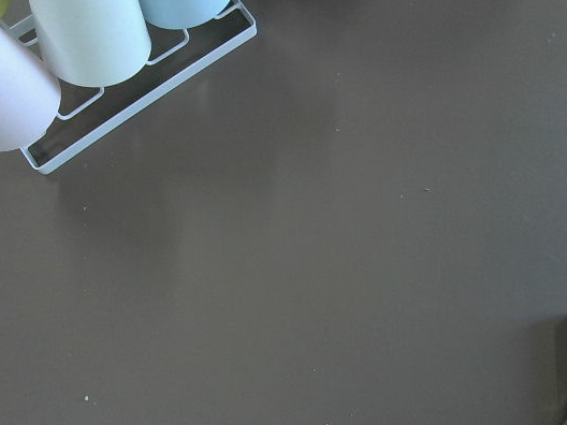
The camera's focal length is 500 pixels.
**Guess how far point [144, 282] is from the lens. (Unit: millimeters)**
approximately 420 millimeters

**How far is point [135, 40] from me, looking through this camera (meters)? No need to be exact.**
approximately 0.35 meters

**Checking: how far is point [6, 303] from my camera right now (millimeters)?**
approximately 423 millimeters

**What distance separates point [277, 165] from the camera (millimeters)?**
approximately 439 millimeters

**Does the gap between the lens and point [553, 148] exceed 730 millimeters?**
no

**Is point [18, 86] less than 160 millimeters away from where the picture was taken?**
no

